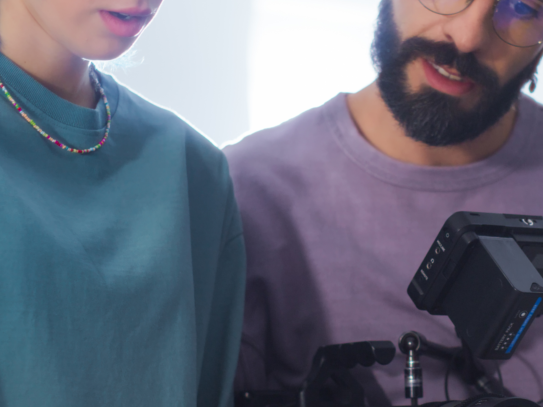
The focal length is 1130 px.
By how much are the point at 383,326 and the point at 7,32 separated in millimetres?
445

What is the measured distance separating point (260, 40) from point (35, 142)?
207cm

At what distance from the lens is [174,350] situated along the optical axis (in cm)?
92

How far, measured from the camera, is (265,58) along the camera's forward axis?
292 centimetres

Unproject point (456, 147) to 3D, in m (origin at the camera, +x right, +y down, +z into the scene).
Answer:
(0.19, -0.06, 1.16)

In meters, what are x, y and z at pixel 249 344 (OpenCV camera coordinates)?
(-0.02, 0.14, 1.15)

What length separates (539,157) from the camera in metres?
1.17

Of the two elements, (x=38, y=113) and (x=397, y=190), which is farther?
(x=397, y=190)

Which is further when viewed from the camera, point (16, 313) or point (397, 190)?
point (397, 190)

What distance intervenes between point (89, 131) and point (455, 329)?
354 millimetres

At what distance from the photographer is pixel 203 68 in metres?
2.93

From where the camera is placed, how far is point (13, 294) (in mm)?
809

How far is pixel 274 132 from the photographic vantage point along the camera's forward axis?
1228 mm

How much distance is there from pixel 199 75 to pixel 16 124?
81.0 inches

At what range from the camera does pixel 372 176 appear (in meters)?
1.16

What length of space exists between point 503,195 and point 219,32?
73.6 inches

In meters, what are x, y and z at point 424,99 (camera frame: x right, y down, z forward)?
(0.15, -0.10, 1.12)

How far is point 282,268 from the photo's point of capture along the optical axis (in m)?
1.15

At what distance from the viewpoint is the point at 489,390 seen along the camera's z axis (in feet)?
3.39

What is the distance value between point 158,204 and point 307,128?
12.1 inches
